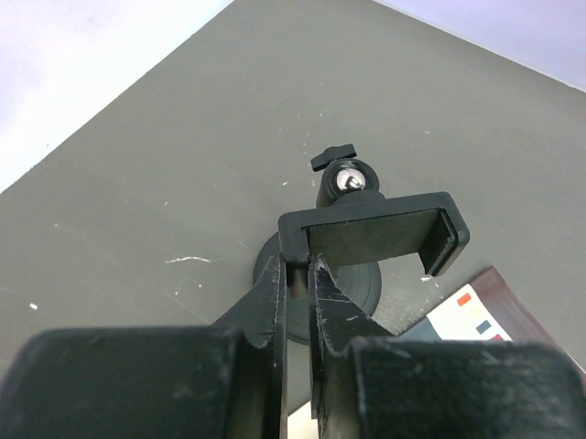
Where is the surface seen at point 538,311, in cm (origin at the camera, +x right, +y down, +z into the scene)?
(21.6, 8.2, 31.7)

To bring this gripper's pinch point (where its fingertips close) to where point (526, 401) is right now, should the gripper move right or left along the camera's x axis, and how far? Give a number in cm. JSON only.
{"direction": "right", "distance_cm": 1.8}

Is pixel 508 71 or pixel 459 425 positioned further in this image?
pixel 508 71

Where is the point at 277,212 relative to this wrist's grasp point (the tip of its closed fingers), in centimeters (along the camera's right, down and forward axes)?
(-2.0, -2.6, 20.3)

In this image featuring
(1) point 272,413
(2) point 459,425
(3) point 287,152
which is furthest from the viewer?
(3) point 287,152

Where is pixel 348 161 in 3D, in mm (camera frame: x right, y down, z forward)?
(24, -28, 171)

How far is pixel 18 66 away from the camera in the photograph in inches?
13.18

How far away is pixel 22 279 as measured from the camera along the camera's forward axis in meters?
0.32

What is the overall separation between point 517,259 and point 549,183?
0.10m

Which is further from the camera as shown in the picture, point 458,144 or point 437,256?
point 458,144

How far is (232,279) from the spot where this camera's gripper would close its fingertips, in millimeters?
187

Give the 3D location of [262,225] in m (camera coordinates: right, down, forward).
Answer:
(-0.034, 0.005, 0.347)

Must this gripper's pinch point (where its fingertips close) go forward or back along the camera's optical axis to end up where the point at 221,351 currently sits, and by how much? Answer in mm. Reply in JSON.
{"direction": "back", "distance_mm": 116}

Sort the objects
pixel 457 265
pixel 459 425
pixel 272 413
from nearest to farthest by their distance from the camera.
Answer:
pixel 459 425
pixel 272 413
pixel 457 265

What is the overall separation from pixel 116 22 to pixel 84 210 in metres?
0.22

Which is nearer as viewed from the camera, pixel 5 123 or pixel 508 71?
pixel 5 123

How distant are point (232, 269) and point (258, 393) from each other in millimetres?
285

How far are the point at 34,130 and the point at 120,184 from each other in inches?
4.53

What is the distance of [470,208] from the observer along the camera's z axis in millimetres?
360

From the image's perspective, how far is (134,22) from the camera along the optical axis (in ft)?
1.36

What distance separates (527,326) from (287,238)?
28.3 cm

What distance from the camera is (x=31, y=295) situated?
31.2 cm

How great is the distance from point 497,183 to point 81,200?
42.6 cm

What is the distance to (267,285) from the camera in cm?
10.9

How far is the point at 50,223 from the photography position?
34.2cm

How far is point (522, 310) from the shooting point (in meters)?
0.32

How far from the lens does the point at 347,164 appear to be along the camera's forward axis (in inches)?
6.71
